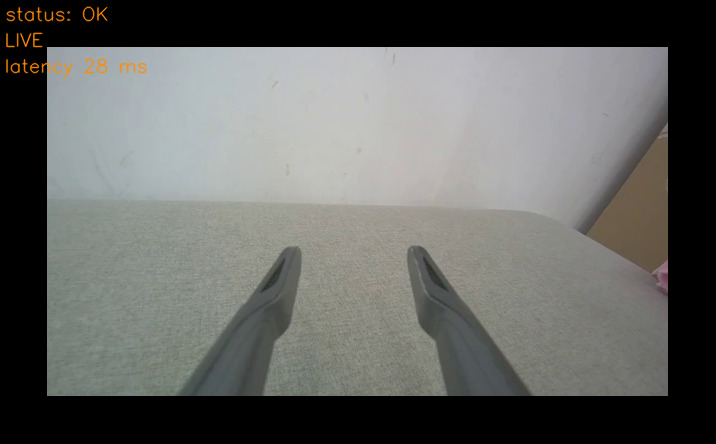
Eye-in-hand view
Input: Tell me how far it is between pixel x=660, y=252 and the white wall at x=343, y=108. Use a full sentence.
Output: The Euclidean distance from pixel x=660, y=252 to the white wall at x=343, y=108 measures 38.0 inches.
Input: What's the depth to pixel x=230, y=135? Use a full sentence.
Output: Looking through the camera, pixel x=230, y=135 is about 15.7 inches away.
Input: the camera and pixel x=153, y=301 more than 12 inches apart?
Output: no
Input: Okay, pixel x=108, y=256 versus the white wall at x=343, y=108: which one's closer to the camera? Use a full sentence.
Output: Out of pixel x=108, y=256 and the white wall at x=343, y=108, closest to the camera is pixel x=108, y=256.
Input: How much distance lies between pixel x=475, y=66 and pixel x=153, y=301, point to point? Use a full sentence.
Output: Going straight from pixel x=475, y=66 to pixel x=153, y=301 covers 22.3 inches.
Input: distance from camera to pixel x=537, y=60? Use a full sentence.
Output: Relative to the camera, pixel x=537, y=60 sits at a depth of 20.3 inches.
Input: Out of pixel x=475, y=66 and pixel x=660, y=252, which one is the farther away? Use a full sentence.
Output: As for pixel x=475, y=66 and pixel x=660, y=252, the farther away is pixel x=660, y=252.
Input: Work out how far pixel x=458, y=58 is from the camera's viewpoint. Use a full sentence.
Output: From the viewpoint of this photo, pixel x=458, y=58 is 18.0 inches away.
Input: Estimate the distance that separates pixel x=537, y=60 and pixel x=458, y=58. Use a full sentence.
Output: In the real scene, pixel x=537, y=60 and pixel x=458, y=58 are separated by 7.9 inches, point to point.
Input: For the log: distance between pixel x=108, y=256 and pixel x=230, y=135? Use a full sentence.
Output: In the real scene, pixel x=108, y=256 and pixel x=230, y=135 are separated by 9.7 inches, point to point.
